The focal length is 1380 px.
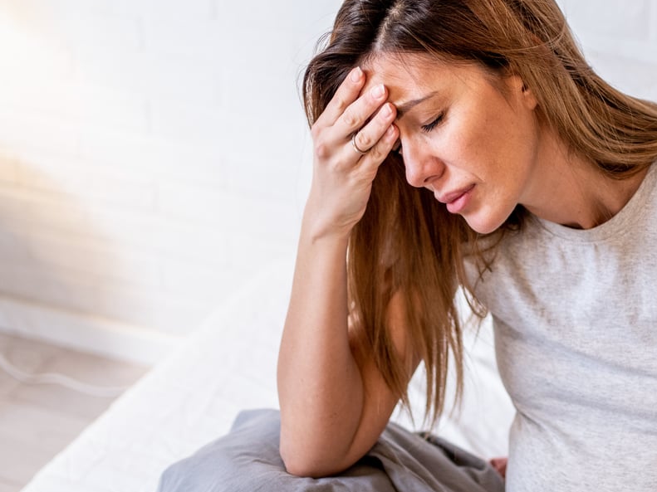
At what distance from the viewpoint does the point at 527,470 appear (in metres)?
1.41

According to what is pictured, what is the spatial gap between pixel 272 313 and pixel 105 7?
2.11 ft

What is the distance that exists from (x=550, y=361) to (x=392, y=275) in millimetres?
184

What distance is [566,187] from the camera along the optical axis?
126cm

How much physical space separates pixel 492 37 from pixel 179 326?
60.2 inches

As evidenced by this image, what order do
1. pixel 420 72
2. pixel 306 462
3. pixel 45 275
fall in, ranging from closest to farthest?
pixel 420 72 → pixel 306 462 → pixel 45 275

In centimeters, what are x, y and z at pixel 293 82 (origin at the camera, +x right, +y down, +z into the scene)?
(-5, -27, 226)

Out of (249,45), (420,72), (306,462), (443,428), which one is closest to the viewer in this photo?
(420,72)

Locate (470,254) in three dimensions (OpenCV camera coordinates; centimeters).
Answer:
(14, 1, 137)

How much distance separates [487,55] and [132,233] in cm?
146

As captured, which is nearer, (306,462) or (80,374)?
(306,462)

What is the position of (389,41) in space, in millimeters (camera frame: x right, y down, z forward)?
(54, -180, 1208)

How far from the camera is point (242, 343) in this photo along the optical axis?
2013 mm

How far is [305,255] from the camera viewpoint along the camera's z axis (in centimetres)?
138

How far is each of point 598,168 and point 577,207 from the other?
4 cm

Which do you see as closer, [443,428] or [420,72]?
[420,72]

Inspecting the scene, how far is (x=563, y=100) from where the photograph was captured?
1228mm

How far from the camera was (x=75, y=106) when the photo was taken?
2.48m

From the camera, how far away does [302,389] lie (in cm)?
141

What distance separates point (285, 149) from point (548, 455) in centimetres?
106

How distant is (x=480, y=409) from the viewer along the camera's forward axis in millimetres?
1825

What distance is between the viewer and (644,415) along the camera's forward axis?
4.26 ft

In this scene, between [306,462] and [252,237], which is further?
[252,237]
